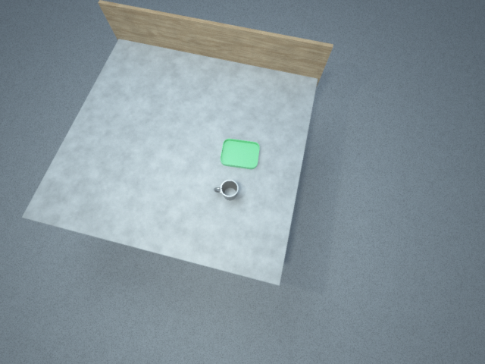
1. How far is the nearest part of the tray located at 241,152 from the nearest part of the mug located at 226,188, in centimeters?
9.4
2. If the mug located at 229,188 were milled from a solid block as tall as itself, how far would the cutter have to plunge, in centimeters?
7.6
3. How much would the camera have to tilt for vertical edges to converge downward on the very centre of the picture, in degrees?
19
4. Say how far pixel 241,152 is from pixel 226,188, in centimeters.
18.5
